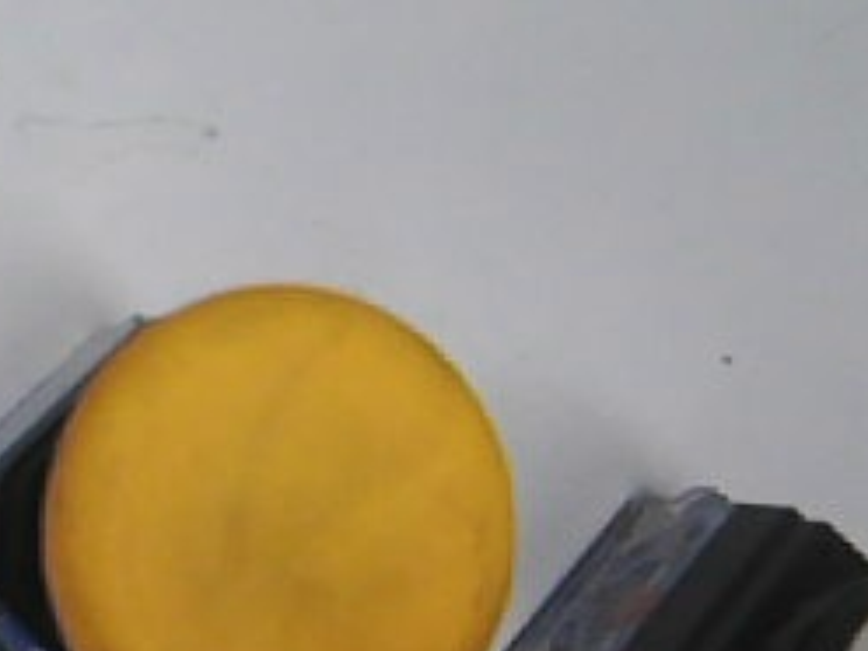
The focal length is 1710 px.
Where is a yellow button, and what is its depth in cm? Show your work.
Position in the image: (278, 537)
Edge pixels: (47, 533), (512, 533)
Size in pixels = 512 - 47 = 465 px
Actual size ~ 3.8 cm
Depth = focal length * actual size / size in pixels = 1710 * 3.8 / 465 = 14.0 cm
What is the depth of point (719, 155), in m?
0.233
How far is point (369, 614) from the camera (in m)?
0.134
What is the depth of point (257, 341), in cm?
13.3
